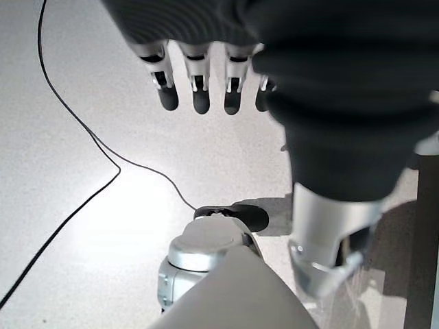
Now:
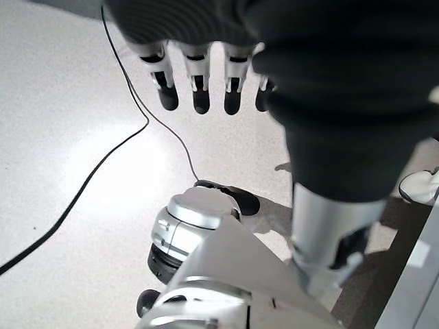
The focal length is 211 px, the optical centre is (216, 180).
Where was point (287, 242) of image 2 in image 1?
hidden
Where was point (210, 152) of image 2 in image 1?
[199, 177]
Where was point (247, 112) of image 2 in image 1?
[222, 124]
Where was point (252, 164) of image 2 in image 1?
[245, 174]
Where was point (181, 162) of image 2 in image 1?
[171, 197]
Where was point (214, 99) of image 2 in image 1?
[184, 123]
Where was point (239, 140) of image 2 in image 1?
[223, 154]
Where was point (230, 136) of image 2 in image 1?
[213, 154]
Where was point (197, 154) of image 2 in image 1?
[186, 184]
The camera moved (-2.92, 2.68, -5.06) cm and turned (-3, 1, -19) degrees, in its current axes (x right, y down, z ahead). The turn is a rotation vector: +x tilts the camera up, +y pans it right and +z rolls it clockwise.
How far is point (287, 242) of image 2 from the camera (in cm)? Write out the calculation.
In image 1: hidden, so can't triangulate
Depth by eye: about 58.4 cm
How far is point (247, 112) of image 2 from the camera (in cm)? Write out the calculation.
In image 1: (222, 124)
Lens distortion: small
Corrected for the turn = (222, 124) rotated by (3, -1, 19) degrees = (238, 117)
Shift in x = 238 - 247 = -9 px, too small to triangulate
Depth by eye: about 62.7 cm
